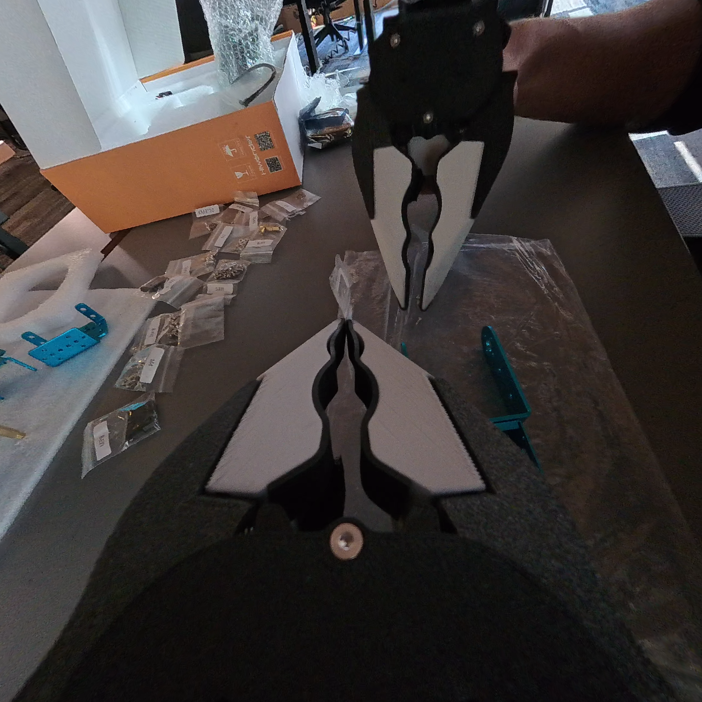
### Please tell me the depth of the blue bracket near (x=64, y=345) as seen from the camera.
0.261 meters

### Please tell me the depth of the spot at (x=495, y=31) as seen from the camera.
0.152 meters

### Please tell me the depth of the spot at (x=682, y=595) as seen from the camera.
0.123 meters

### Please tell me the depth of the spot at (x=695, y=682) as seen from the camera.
0.110 meters

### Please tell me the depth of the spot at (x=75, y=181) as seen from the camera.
0.348 meters

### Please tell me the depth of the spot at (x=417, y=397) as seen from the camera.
0.088 meters

